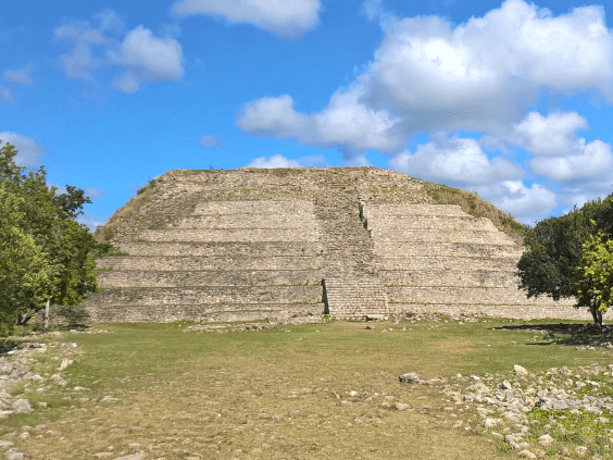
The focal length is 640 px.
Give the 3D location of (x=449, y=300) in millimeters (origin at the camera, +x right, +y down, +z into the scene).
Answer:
(14779, 7272, 65649)

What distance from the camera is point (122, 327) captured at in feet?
177

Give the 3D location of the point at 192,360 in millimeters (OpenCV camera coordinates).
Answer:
(-5032, 5828, 29297)

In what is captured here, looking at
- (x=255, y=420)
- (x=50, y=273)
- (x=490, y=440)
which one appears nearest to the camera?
(x=490, y=440)

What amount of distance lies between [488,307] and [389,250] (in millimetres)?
16064

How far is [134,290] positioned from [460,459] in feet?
186

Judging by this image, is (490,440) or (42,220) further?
(42,220)

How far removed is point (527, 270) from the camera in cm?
5562

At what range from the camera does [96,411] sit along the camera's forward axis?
61.0 feet

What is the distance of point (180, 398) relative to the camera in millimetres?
20077

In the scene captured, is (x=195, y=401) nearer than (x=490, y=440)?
No

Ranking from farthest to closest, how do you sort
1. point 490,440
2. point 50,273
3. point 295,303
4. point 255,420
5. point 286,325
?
point 295,303, point 286,325, point 50,273, point 255,420, point 490,440

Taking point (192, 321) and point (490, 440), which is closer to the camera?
point (490, 440)

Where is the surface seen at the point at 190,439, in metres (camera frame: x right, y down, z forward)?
(-2.62, 4.79, 15.01)

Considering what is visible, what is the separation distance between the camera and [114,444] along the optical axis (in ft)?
48.9

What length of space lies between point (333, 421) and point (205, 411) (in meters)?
3.81

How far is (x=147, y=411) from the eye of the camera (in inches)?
721

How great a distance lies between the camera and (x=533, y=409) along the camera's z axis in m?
16.3

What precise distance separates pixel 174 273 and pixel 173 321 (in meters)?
9.32

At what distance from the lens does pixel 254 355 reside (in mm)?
31015

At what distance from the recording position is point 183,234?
3116 inches

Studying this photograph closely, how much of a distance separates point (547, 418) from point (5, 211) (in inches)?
1180

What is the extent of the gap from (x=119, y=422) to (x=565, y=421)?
11.1 metres
